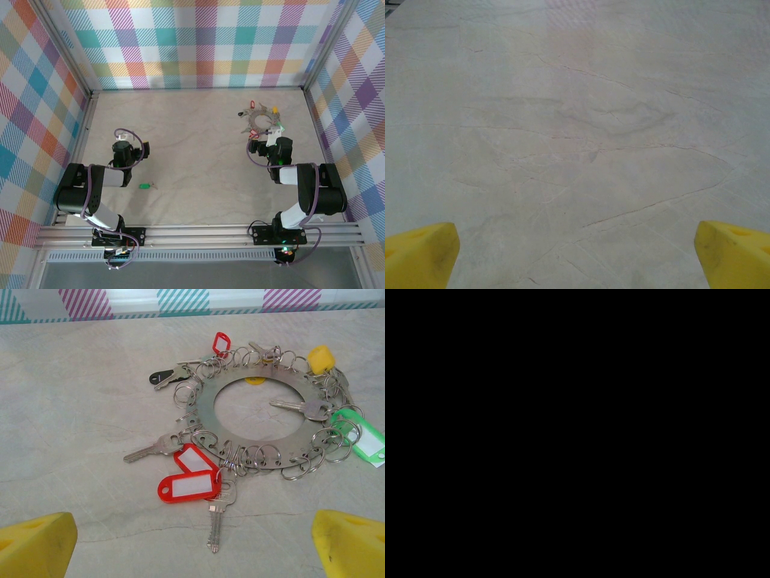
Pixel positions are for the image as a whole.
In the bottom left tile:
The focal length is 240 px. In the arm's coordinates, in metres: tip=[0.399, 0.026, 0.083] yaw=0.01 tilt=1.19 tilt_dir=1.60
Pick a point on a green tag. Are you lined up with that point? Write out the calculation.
Green tag: at (362, 439)
Going straight down, the gripper lands at: (201, 568)
Gap right in the picture: about 0.129 m
Gap up in the picture: about 0.083 m
Picture right, in the arm's axes = (cos(yaw), sin(yaw)) = (cos(0.01), sin(0.01)) = (1.000, 0.010)
Picture up, in the arm's axes = (-sin(yaw), cos(yaw)) = (-0.010, 1.000)
Move = gap right * picture right + gap up * picture up = 0.129 * (1.000, 0.010) + 0.083 * (-0.010, 1.000) = (0.128, 0.084) m
Goal = tip + move = (0.399, 0.026) + (0.128, 0.084) = (0.527, 0.110) m
Distance to move = sqrt(0.128^2 + 0.084^2) = 0.153 m
Lined up (within 0.02 m)? 0.153 >= 0.02, so no
